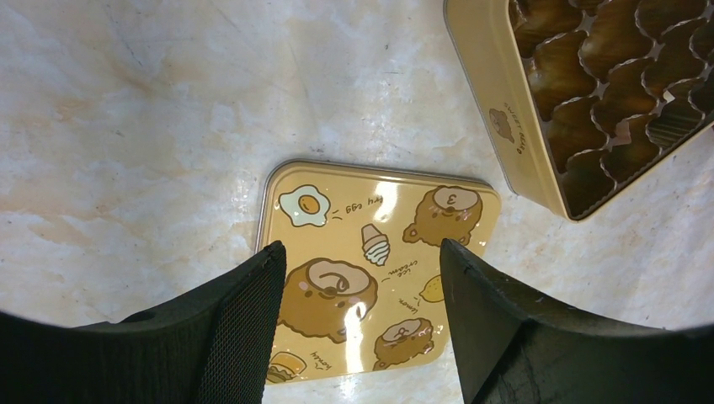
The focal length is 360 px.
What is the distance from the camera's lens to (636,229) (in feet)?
1.284

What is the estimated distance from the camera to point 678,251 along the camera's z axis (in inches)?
17.22

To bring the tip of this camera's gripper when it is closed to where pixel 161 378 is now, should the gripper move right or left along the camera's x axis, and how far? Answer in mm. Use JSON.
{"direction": "left", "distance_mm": 31}

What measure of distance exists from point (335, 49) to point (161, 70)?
9.6 cm

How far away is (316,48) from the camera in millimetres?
212

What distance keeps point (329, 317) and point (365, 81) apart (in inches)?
6.90

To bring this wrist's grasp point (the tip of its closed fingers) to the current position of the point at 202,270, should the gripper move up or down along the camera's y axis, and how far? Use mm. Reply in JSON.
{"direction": "down", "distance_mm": 27}

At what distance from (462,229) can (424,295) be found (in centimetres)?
6.5

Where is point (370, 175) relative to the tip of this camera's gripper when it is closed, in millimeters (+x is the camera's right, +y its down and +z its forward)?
(5, -37, 95)

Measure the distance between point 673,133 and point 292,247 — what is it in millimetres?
296

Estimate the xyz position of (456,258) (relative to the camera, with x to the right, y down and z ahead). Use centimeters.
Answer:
(3.2, 2.0, 12.6)

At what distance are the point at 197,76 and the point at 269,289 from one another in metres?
0.140

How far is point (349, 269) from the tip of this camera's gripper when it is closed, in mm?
123

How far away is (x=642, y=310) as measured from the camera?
466 millimetres

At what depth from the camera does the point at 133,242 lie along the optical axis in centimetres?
22.1

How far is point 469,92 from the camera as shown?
0.257m

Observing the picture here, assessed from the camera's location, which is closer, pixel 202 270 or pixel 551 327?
pixel 551 327

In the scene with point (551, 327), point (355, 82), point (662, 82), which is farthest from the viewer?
point (662, 82)

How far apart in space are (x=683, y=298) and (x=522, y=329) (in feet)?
1.919

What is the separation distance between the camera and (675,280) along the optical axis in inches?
18.22

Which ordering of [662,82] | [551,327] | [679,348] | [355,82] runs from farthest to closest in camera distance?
[662,82], [355,82], [551,327], [679,348]

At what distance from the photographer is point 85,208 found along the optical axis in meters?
0.205

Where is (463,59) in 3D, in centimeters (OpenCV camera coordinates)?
(6.6, -9.5, 24.0)

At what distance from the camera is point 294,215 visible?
0.236 m

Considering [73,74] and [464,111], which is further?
[464,111]

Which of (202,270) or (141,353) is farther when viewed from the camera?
(202,270)

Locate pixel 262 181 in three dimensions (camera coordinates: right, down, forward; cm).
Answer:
(-6.5, -1.3, 23.3)
